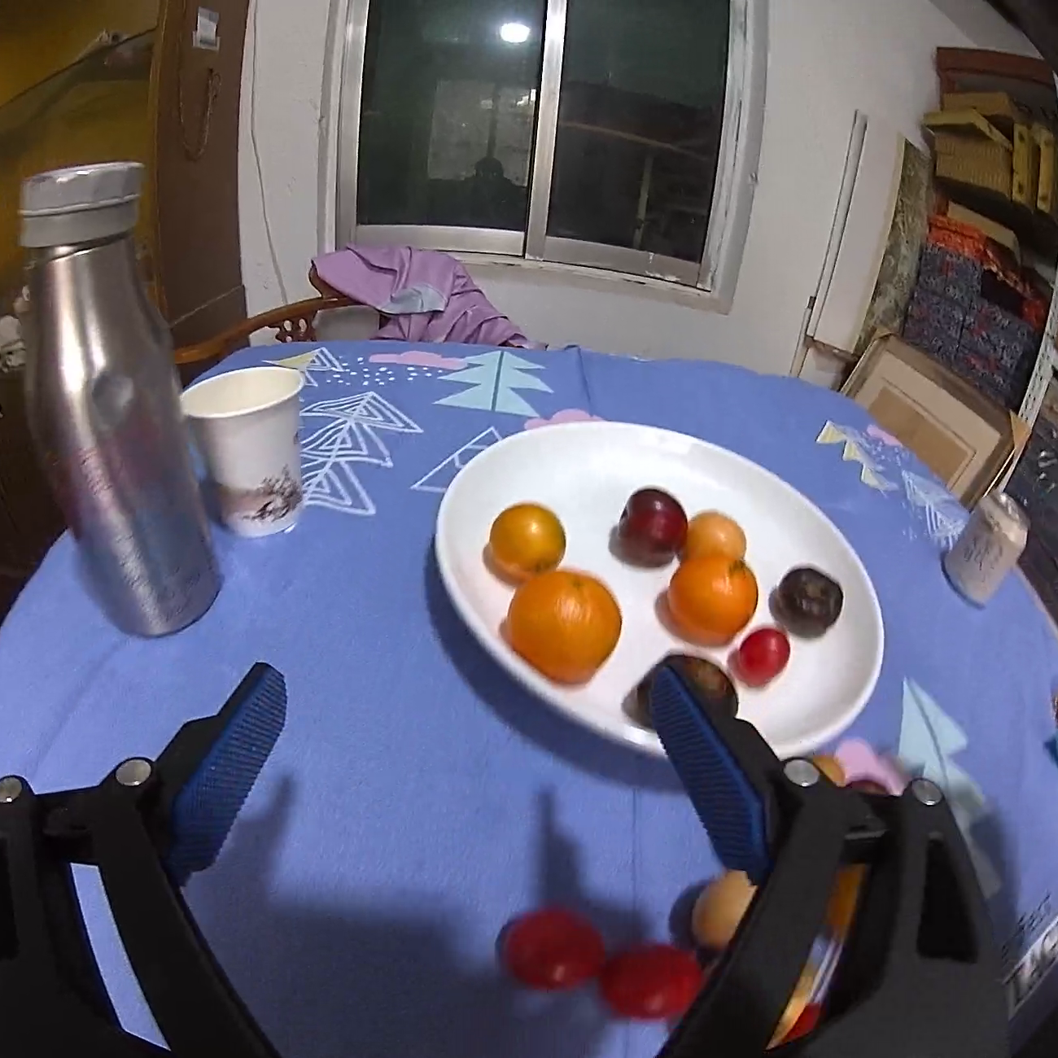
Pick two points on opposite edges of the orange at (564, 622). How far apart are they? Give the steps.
Actual size ≈ 4.5 cm
Edge pixels: (521, 585), (606, 658)
Apparent size = sqrt((606 - 521)^2 + (658 - 585)^2) = 112 px
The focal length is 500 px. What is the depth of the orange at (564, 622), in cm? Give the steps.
Distance from the camera = focal length * actual size / apparent size = 500 * 4.5 / 112 = 20.1 cm
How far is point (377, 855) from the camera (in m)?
0.151
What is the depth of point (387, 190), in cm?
117.2
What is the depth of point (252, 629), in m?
0.227
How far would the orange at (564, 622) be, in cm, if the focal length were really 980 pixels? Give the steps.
Distance from the camera = focal length * actual size / apparent size = 980 * 4.5 / 112 = 39.4 cm
